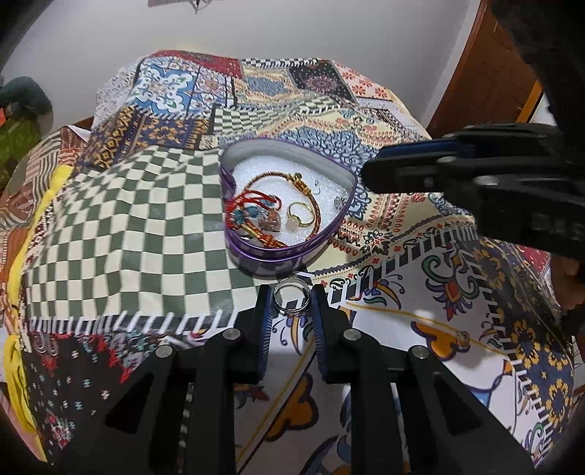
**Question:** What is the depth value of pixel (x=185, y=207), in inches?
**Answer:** 6.1

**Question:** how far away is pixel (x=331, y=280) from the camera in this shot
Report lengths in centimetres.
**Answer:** 14.5

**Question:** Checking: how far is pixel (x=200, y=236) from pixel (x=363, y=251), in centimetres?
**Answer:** 11.5

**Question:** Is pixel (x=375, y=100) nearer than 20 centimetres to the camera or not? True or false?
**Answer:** false

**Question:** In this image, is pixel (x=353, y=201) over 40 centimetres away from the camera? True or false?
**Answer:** false

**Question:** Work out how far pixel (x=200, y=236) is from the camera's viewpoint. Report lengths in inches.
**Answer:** 5.8

